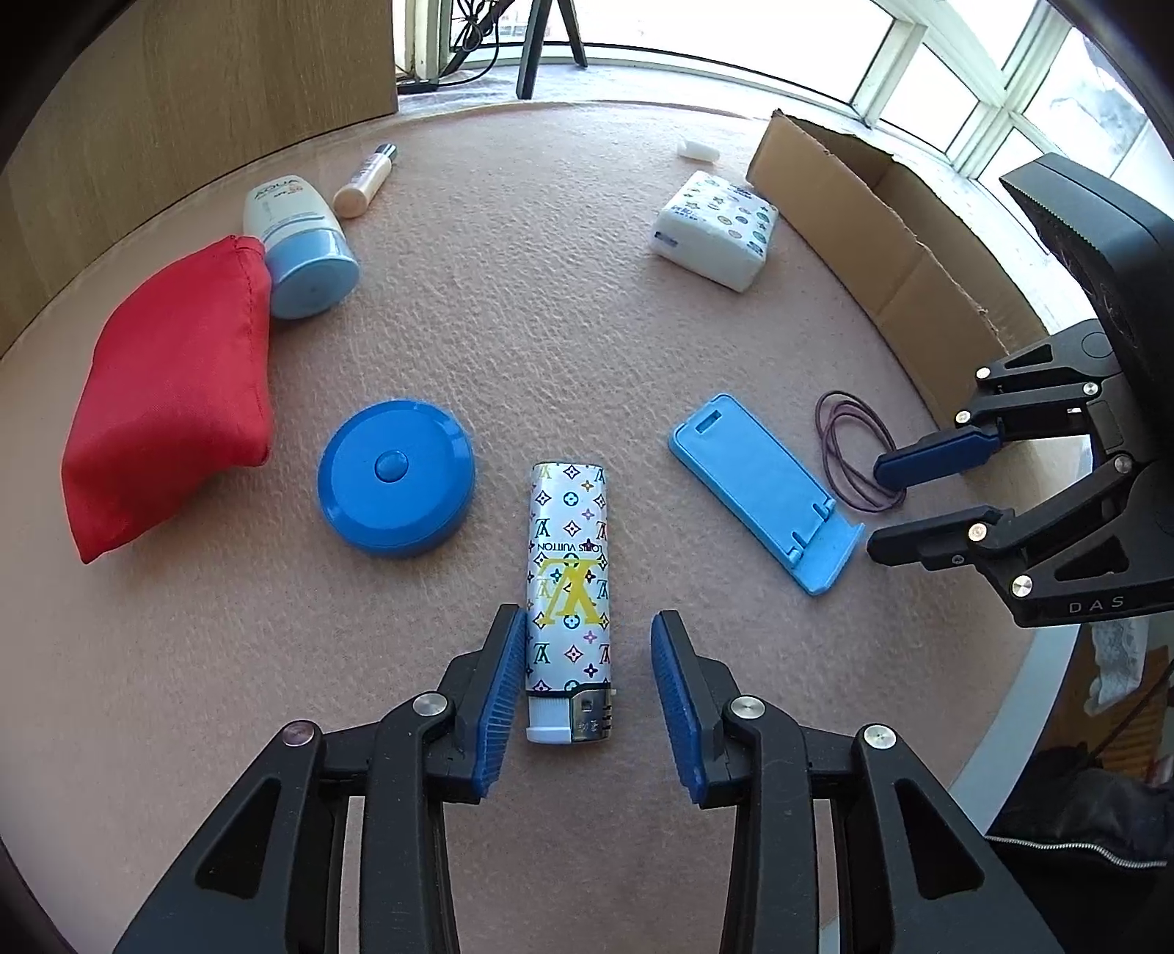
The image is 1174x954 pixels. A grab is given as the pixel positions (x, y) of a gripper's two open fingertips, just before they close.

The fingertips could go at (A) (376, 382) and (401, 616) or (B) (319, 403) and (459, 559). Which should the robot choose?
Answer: A

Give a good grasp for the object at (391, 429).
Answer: [[401, 592], [402, 391]]

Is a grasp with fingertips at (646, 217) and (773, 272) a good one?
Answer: Yes

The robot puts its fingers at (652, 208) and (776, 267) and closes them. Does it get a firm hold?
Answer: Yes

